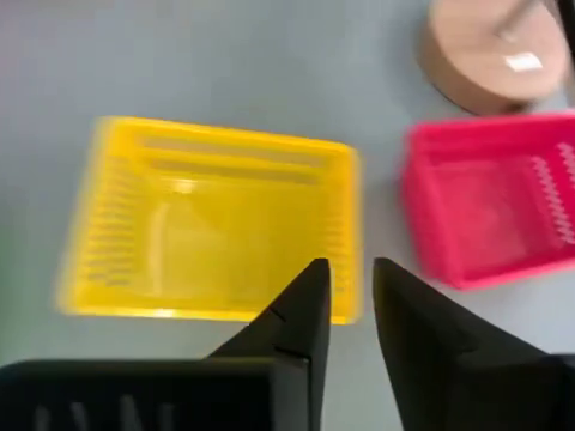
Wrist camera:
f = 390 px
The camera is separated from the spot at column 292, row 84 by 32.4 cm.
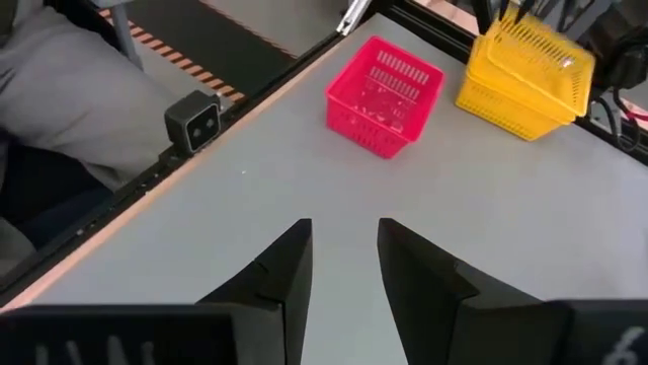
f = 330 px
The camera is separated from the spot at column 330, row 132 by 39.9 cm.
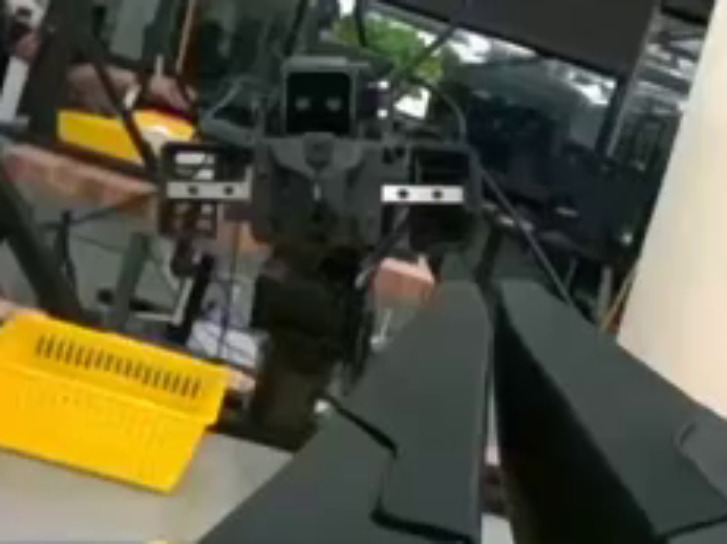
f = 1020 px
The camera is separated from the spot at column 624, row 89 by 364.4 cm.
